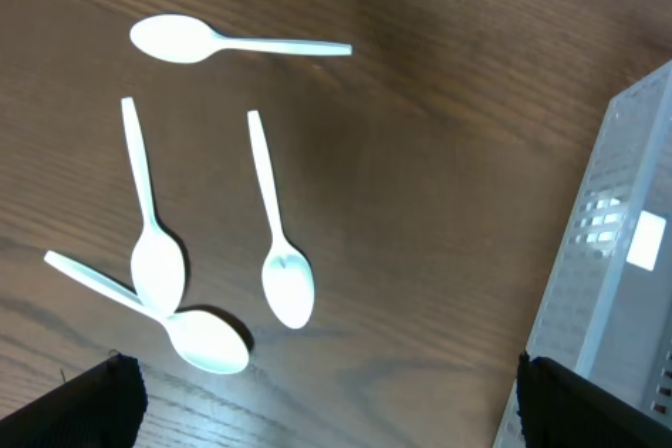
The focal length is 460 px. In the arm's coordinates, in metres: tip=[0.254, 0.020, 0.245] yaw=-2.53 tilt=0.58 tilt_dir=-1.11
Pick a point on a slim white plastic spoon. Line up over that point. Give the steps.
Slim white plastic spoon: at (289, 289)
Going straight down, the gripper lands at: (293, 301)
Offset right in the image ~ -0.003 m
Offset up in the image ~ 0.010 m
Image right, in the arm's axes = (cos(yaw), sin(yaw)) = (cos(-2.53), sin(-2.53)) = (-0.819, -0.574)
Image up, in the arm's axes = (-sin(yaw), cos(yaw)) = (0.574, -0.819)
Move = offset right * image right + offset up * image up = -0.003 * (-0.819, -0.574) + 0.010 * (0.574, -0.819) = (0.008, -0.006) m
Goal = tip + move = (0.254, 0.020) + (0.008, -0.006) = (0.262, 0.014) m
Length of the move = sqrt(0.008**2 + (-0.006)**2) = 0.010 m
Already lined up (within 0.02 m)? 0.010 < 0.02, so yes
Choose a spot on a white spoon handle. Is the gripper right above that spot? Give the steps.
White spoon handle: at (128, 110)
Going straight down, the gripper lands at: (293, 301)
Offset right in the image ~ -0.129 m
Offset up in the image ~ 0.144 m
Image right, in the arm's axes = (cos(yaw), sin(yaw)) = (cos(-2.53), sin(-2.53)) = (-0.819, -0.574)
Image up, in the arm's axes = (-sin(yaw), cos(yaw)) = (0.574, -0.819)
Move = offset right * image right + offset up * image up = -0.129 * (-0.819, -0.574) + 0.144 * (0.574, -0.819) = (0.188, -0.044) m
Goal = tip + move = (0.254, 0.020) + (0.188, -0.044) = (0.442, -0.024) m
Length of the move = sqrt(0.188**2 + (-0.044)**2) = 0.193 m
Lined up (within 0.02 m)? 0.193 >= 0.02, so no
